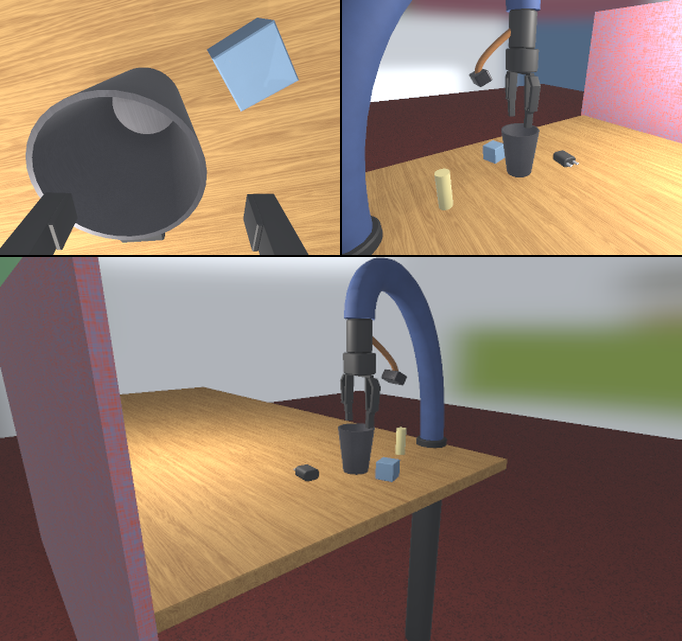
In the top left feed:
The side of the gripper that the cup at x=121, y=156 is on is the left.
To aim the arm at the block at x=254, y=63, jog it six centimetres right and five centimetres up.
Along the tool axis, the cup at x=121, y=156 sits beyond the tool tip by eight centimetres.
